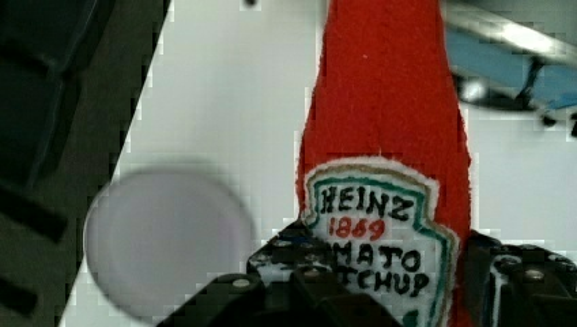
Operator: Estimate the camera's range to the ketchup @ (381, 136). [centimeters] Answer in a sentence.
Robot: I'd estimate 13.2cm.
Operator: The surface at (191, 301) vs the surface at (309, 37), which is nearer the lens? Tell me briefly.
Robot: The surface at (191, 301), I think.
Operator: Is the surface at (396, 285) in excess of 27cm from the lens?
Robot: No.
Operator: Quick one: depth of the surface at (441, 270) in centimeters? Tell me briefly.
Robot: 13.4cm.
